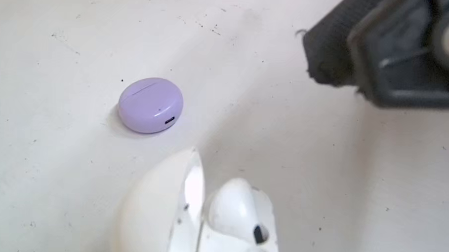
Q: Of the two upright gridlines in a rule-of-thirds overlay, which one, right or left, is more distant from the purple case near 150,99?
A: right
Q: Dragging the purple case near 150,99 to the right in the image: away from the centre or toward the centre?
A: toward the centre
